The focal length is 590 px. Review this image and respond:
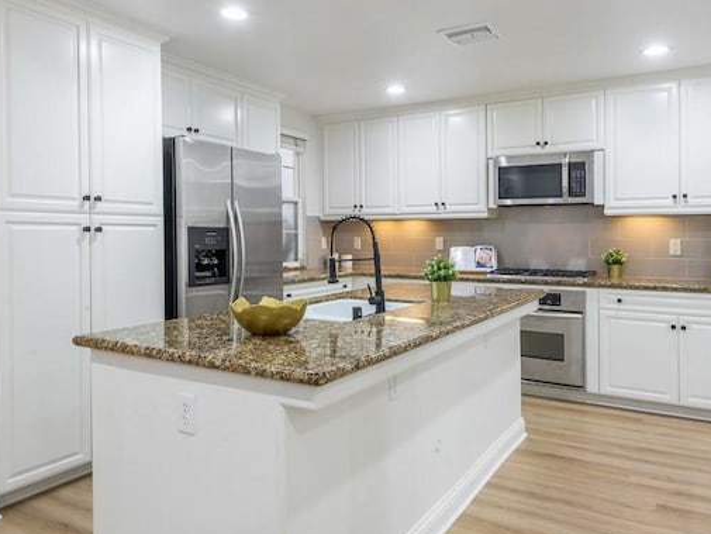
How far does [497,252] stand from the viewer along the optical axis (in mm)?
5090

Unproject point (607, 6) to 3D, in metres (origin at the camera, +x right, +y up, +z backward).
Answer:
(1.27, 1.31, -2.95)

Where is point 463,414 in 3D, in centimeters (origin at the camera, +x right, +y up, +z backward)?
(50, -68, -270)

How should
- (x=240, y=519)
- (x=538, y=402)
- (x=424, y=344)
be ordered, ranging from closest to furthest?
(x=240, y=519) → (x=424, y=344) → (x=538, y=402)

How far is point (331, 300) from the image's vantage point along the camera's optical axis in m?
3.01

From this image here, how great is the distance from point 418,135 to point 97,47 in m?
2.85

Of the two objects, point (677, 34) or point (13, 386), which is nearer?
point (13, 386)

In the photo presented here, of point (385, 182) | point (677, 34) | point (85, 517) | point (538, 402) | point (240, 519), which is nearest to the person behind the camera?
point (240, 519)

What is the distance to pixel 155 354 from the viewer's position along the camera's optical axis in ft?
5.68

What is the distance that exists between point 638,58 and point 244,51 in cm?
253

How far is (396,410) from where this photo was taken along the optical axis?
2119mm

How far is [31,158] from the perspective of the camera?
2.68 m

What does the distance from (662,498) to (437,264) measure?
4.95 feet

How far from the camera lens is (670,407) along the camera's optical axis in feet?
13.0

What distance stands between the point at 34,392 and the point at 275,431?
171cm

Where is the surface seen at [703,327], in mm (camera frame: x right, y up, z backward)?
(2254, -392, -3785)

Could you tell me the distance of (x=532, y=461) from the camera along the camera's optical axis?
3161 mm

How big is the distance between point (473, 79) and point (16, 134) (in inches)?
119

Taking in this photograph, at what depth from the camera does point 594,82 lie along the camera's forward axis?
14.3 feet

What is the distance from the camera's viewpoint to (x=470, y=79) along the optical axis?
14.2 feet

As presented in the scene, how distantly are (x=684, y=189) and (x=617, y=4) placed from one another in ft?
5.52

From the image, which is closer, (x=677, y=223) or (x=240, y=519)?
(x=240, y=519)

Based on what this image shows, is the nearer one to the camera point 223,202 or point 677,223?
point 223,202
